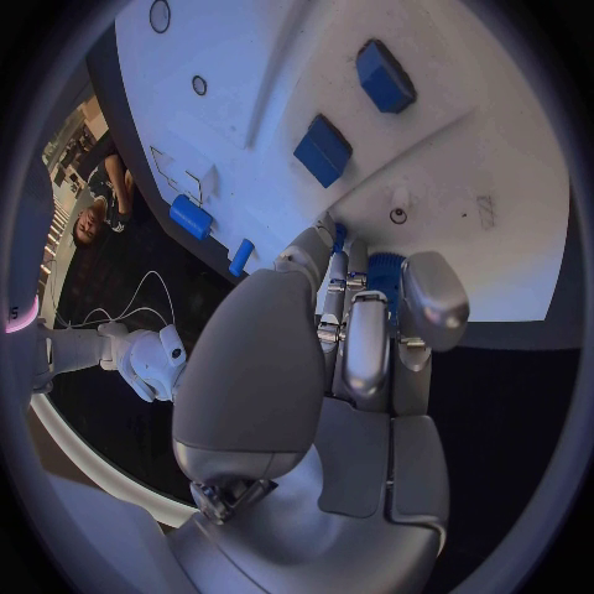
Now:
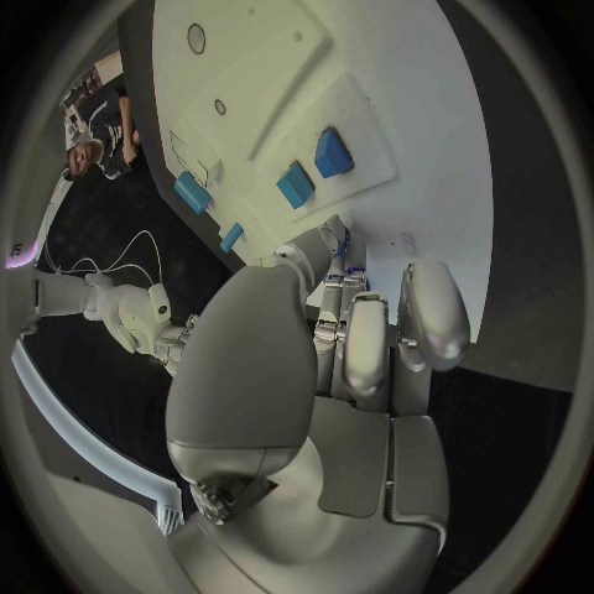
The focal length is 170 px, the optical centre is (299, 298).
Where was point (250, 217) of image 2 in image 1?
[260, 227]
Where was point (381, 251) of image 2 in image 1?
[447, 229]
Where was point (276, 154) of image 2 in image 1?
[286, 115]
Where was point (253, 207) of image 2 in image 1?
[262, 213]
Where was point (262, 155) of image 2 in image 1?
[265, 131]
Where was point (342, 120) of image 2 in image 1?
[389, 27]
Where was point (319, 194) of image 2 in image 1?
[359, 160]
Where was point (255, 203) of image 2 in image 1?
[264, 206]
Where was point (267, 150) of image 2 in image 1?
[271, 120]
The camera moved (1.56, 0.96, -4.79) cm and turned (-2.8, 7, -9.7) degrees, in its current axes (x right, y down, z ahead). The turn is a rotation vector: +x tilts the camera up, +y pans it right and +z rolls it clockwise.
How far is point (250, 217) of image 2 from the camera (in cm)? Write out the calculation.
In image 1: (260, 227)
Lens distortion: too large to triangulate
Estimated depth: about 22.4 cm
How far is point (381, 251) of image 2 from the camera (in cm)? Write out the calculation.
In image 1: (447, 229)
Lens distortion: too large to triangulate
Estimated depth: about 13.7 cm
